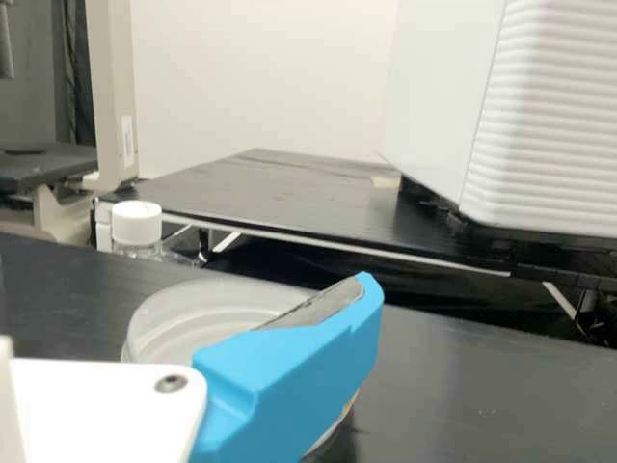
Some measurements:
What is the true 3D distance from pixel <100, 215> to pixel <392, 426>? 378mm
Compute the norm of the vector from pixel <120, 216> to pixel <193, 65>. 833mm
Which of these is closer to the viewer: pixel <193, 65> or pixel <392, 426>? pixel <392, 426>
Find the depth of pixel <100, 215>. 443mm
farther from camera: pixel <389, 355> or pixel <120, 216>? pixel <120, 216>
